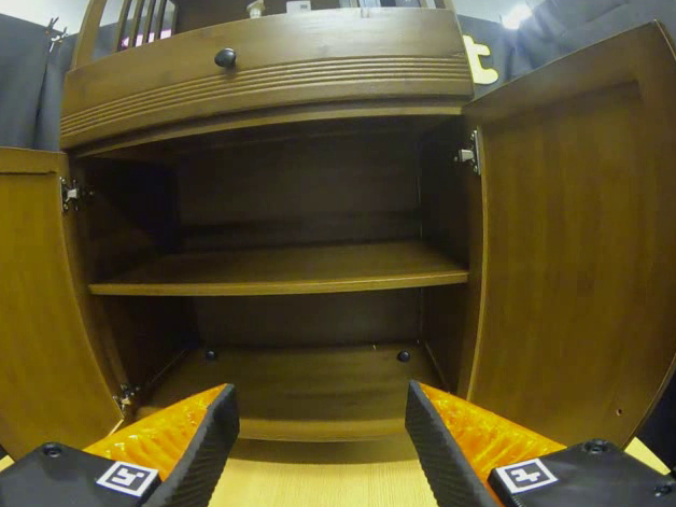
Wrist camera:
Q1. Tell me the distance between the point at (243,504) and the point at (221,322).
(1) 21 inches (2) 12 inches
A1. 1

Q2. Tell me the distance between the point at (532,325) and the point at (189,26).
(1) 10 inches (2) 40 inches (3) 79 inches (4) 20 inches
A2. 2

Q3. Tell me the distance between the point at (459,465) and the point at (493,29).
(1) 34 inches (2) 62 inches (3) 11 inches (4) 19 inches
A3. 2

Q4. What depth does the camera see the point at (493,29) at?
(1) 192 inches (2) 40 inches (3) 114 inches (4) 68 inches
A4. 2

Q5. Going by depth from the camera, is the point at (189,26) the nearer one relative to the point at (300,93)?
(1) No (2) Yes
A5. 1

